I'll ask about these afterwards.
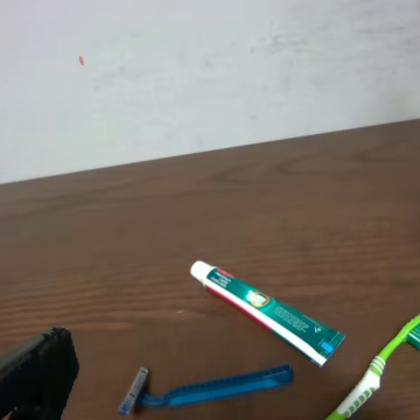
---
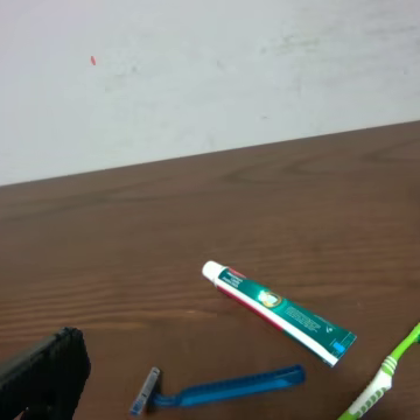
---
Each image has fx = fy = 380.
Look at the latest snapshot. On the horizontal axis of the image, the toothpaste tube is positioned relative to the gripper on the right.
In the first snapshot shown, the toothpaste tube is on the right.
